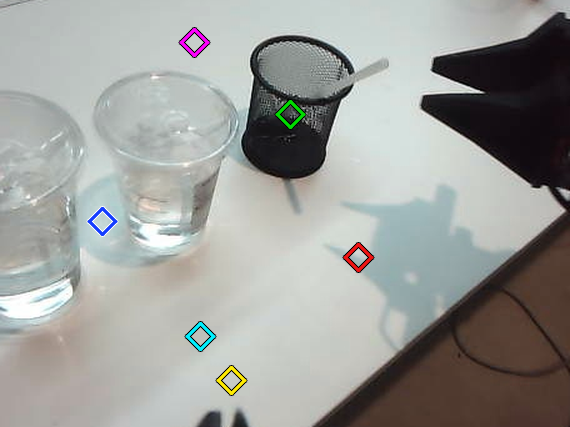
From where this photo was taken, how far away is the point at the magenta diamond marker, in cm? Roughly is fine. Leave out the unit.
64
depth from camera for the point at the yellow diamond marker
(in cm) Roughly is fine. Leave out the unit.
40
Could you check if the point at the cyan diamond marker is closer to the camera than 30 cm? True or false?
False.
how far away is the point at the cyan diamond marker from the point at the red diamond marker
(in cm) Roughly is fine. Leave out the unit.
15
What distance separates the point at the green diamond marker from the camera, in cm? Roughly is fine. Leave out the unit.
47
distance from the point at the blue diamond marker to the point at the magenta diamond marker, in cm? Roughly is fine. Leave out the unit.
27
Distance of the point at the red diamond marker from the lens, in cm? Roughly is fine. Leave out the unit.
49
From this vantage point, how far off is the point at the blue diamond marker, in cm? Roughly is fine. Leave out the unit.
47
